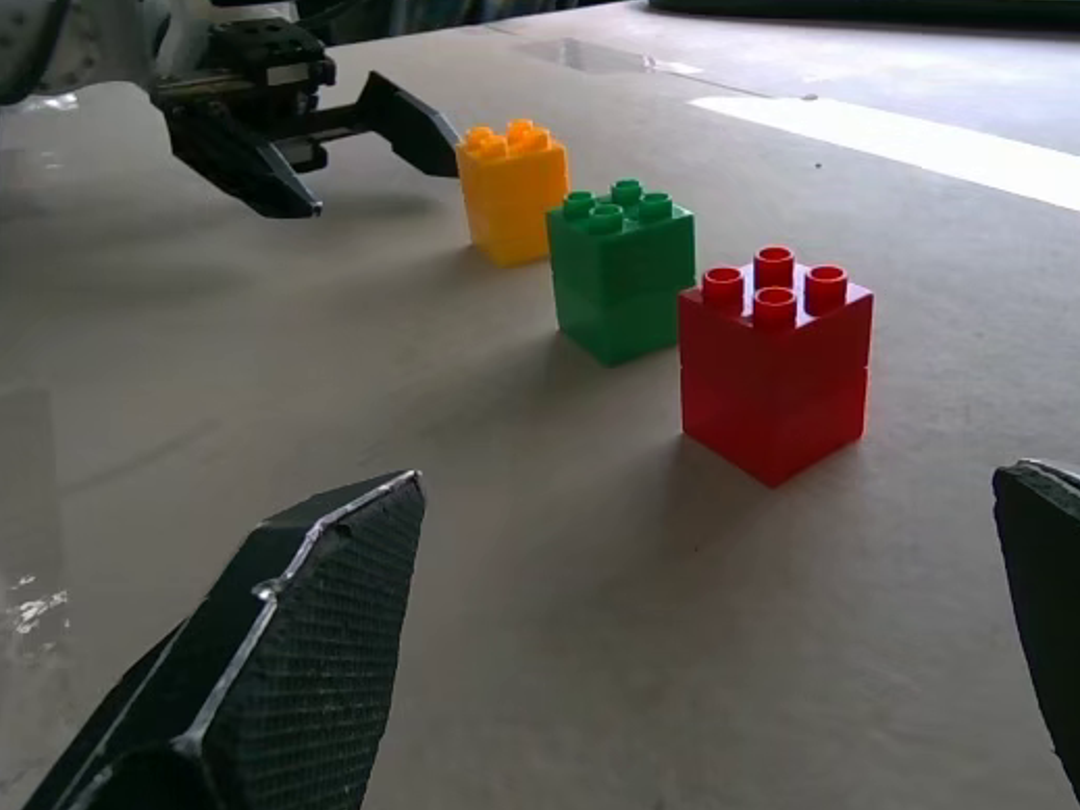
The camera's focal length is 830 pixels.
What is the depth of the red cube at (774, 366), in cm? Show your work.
Physical span ≈ 4.2 cm
Edges: (681, 366), (868, 366)
Span in the image = 868 − 681 = 187 px
Distance = focal length × physical span ÷ span in the image = 830 × 4.2 ÷ 187 = 18.6 cm
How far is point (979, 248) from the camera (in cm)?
27.3
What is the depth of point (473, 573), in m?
0.164
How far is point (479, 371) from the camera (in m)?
0.234
